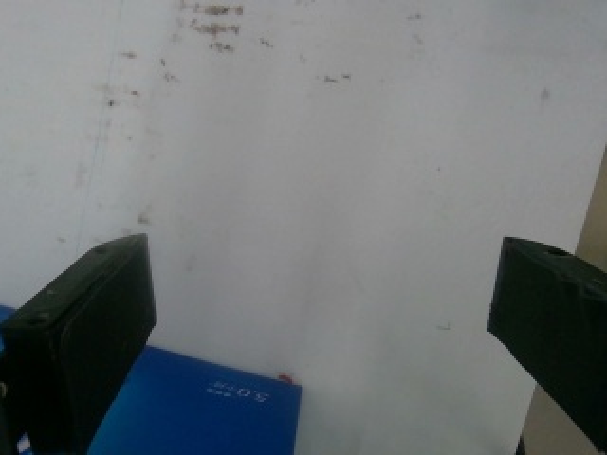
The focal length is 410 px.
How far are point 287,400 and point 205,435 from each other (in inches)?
2.36

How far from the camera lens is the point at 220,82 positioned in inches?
9.81

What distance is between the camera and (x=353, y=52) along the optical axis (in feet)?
0.803

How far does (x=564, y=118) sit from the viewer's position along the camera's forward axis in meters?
0.243

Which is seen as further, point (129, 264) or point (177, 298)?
point (177, 298)

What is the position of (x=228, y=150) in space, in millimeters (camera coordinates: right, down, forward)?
(-46, -47, 251)

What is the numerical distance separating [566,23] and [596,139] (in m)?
0.068

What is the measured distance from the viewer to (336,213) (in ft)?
0.823

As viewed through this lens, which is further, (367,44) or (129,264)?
(367,44)

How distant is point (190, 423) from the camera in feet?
0.631

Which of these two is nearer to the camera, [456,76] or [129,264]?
[129,264]

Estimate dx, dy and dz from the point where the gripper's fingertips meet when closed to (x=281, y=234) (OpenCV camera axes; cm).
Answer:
(-1.7, -0.3, 13.9)

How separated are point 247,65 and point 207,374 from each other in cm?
18.8

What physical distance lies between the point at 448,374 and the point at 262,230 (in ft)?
0.469

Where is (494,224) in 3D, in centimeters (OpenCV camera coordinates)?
(11.2, -0.2, 24.8)

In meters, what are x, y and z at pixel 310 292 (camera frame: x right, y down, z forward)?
(0.004, 0.040, 0.254)

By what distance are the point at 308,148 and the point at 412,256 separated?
9.0cm

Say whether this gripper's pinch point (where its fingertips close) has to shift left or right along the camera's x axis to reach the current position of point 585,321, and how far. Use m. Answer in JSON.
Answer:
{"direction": "right", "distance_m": 0.044}

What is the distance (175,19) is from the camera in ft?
0.815

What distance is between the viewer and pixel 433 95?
0.802 ft

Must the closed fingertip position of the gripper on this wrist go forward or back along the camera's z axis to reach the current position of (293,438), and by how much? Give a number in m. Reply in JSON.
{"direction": "forward", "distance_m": 0.088}

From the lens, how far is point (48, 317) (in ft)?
0.201

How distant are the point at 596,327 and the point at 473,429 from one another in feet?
0.728

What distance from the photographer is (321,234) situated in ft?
0.826

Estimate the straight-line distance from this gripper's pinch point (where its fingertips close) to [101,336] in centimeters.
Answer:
5.9
